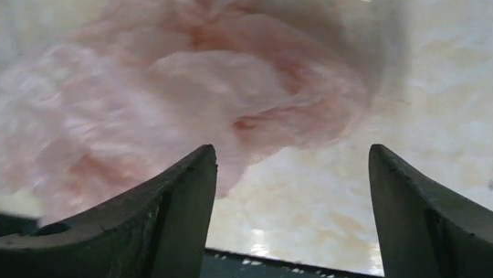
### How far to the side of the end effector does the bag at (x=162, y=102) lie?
Left: 2.6 inches.

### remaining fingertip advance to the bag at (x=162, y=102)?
About 1.7 inches.

